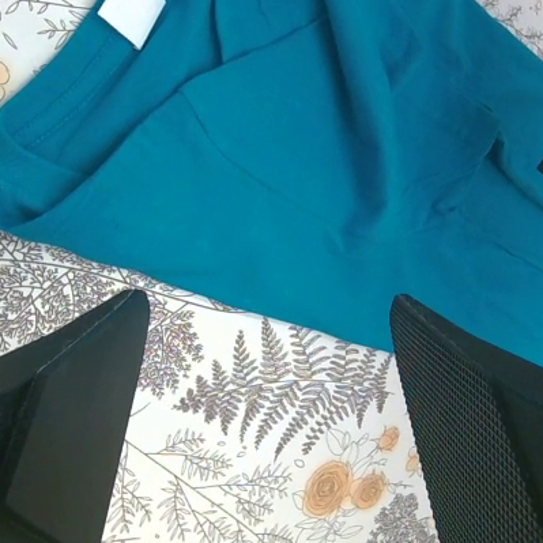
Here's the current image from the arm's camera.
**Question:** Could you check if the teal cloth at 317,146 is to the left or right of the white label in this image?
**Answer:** right

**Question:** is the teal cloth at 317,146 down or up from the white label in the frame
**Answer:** down

